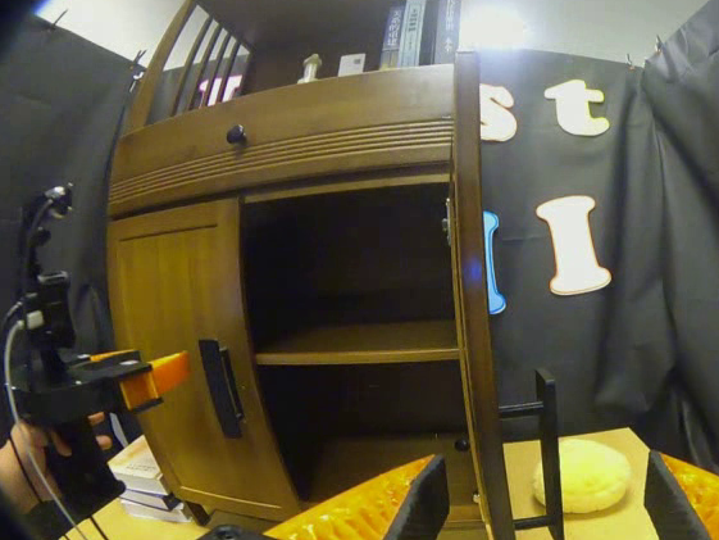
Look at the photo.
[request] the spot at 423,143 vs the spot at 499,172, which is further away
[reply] The spot at 499,172 is the farther one.
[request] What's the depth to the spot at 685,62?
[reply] That's 788 millimetres.
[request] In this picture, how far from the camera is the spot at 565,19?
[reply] I'd estimate 1236 millimetres.
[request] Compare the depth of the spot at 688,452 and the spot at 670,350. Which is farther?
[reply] It's the spot at 670,350.
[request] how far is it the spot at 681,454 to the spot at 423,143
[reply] They're about 1127 millimetres apart.
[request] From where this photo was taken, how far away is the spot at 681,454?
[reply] Estimated at 769 millimetres.
